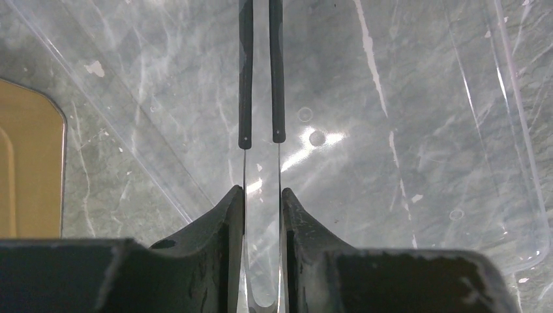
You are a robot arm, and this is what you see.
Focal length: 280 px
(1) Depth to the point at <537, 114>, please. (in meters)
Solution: 0.191
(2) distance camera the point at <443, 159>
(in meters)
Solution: 0.210
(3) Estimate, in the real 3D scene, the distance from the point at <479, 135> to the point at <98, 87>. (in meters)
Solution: 0.277
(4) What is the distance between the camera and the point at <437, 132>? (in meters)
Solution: 0.201
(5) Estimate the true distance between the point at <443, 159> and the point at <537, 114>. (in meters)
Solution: 0.065
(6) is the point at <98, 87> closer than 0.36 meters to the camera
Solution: yes
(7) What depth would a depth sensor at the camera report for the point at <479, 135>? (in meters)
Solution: 0.200
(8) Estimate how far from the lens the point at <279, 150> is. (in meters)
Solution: 0.213
